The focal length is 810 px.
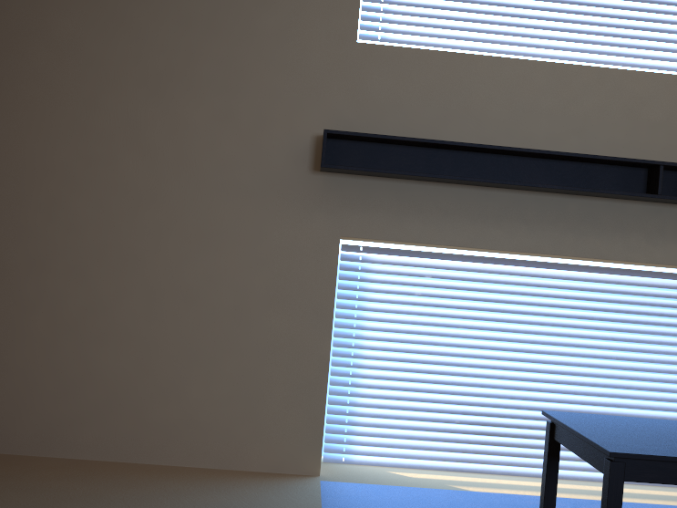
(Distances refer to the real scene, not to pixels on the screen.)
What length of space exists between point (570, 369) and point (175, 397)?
97.0 inches

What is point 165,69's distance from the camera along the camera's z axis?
4685mm

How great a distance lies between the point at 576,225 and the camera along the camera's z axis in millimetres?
4762

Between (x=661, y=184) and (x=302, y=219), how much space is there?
2.07 m

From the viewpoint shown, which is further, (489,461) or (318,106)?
(489,461)

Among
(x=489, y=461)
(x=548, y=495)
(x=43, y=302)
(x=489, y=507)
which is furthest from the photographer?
(x=489, y=461)

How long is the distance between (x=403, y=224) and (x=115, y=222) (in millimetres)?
1659

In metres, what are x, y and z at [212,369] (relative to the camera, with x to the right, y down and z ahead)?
(-0.73, 0.67, 4.67)

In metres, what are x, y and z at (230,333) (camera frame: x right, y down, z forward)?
(-0.63, 0.46, 4.67)

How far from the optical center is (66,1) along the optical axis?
15.3 ft

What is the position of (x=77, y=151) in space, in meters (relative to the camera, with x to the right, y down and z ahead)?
(-1.49, -0.58, 4.66)

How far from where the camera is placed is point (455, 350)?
5091 mm

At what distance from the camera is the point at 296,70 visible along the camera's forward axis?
15.5 ft

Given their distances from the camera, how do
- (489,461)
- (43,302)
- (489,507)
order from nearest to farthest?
(489,507), (43,302), (489,461)

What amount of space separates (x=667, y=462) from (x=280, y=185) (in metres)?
2.58

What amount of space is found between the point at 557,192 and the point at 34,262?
305 cm

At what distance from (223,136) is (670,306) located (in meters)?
3.00

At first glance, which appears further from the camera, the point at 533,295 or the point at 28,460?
the point at 533,295

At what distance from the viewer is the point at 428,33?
510cm

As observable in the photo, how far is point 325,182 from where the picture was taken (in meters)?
4.71

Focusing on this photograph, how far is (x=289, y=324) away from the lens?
4.69m

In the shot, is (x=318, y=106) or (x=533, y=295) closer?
(x=318, y=106)

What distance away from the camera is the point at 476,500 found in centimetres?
443
